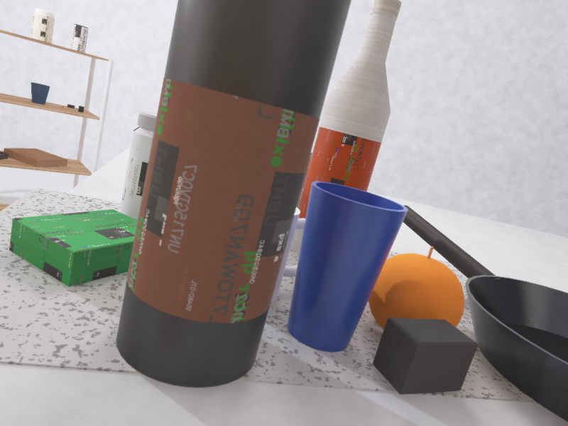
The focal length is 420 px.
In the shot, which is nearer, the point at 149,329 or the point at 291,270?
the point at 149,329

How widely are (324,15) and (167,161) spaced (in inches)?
4.02

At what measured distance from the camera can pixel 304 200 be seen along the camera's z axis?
0.50m

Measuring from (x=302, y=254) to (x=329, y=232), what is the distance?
0.106 feet

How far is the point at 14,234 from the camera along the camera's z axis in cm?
32.3

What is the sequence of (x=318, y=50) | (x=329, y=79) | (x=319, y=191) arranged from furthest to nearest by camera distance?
(x=319, y=191)
(x=329, y=79)
(x=318, y=50)

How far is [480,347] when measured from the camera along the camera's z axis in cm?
36.7

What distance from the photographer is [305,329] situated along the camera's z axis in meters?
0.30

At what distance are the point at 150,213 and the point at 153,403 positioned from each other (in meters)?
0.10

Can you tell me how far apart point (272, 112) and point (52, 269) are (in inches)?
8.36

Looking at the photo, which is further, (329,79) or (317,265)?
(317,265)

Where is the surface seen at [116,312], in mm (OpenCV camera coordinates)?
(-112, 66, 283)

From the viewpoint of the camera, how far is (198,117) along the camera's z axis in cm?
19.9

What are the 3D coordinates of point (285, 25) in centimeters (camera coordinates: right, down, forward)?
(0.0, -8.4, 19.0)

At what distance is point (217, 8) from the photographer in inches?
7.43

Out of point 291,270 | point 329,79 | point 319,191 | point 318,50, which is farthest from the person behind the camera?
point 291,270

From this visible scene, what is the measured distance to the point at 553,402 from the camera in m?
0.30

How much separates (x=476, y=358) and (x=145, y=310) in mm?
276

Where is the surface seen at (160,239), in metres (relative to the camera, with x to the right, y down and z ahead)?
(-0.063, 0.014, 0.215)

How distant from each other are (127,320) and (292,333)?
124 millimetres

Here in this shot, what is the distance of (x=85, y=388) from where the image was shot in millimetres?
212

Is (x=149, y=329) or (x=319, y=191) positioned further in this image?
(x=319, y=191)

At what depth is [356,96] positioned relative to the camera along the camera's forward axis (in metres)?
0.46
